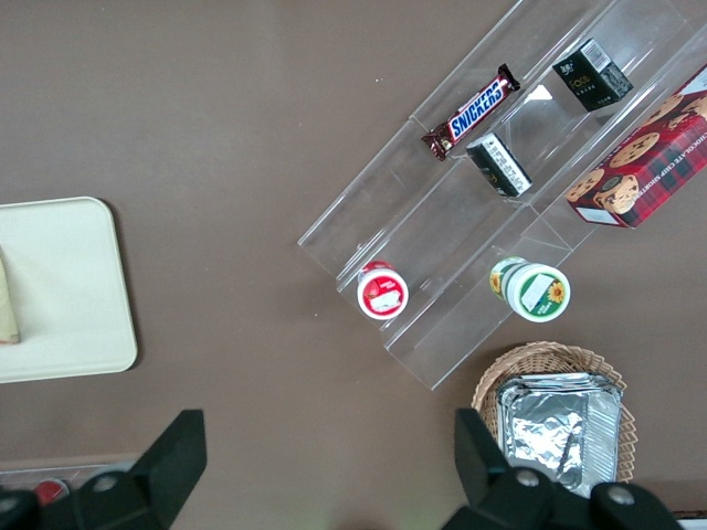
**How far is the point at (413, 60) from where the picture was taken?**
Around 58.1 centimetres

**What's the camera's distance to the point at (324, 103)?**
Around 58.9 centimetres

**Could you work out the distance between the point at (413, 60) and the point at (324, 103)?**
Around 13.1 centimetres

